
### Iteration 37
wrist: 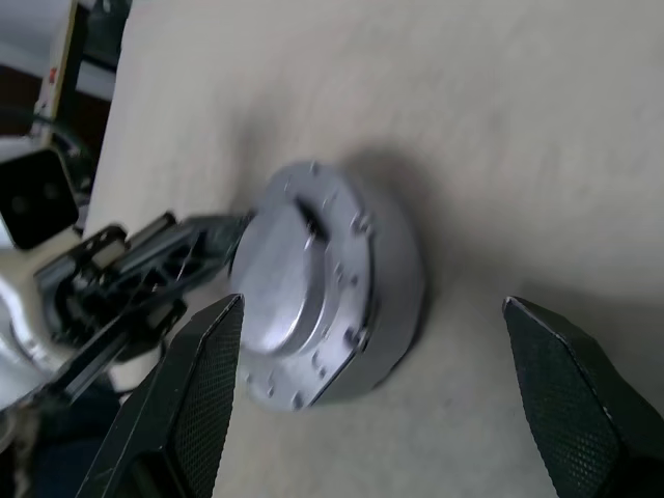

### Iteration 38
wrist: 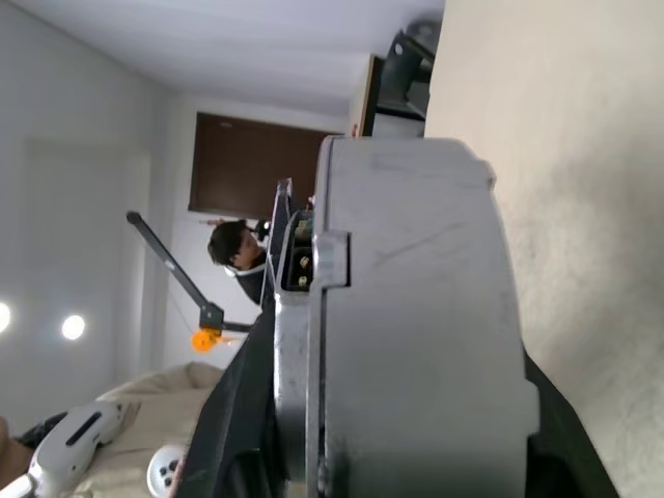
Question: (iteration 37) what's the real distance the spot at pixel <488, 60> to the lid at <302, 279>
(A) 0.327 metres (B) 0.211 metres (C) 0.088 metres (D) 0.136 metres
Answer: C

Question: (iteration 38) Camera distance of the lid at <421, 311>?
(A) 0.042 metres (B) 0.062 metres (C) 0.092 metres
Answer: B

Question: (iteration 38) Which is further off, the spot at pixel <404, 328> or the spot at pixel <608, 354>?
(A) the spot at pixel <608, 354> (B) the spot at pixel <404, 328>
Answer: A

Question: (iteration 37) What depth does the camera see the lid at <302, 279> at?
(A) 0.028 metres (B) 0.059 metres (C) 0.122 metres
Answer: C

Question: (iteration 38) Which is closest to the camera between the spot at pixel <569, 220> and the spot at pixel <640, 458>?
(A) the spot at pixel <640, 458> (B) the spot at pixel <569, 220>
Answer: A

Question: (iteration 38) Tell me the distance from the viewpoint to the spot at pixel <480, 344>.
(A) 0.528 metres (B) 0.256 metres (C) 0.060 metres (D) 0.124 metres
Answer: C

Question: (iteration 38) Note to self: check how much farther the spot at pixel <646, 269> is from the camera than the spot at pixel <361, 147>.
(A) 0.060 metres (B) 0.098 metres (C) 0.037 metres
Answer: B

